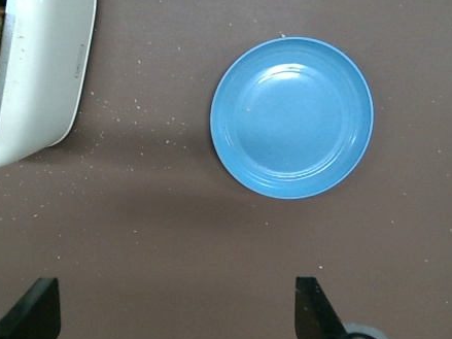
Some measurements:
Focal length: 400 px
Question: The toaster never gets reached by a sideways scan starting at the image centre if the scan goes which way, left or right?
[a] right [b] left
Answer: [a]

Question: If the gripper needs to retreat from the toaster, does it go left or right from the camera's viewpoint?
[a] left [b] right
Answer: [b]

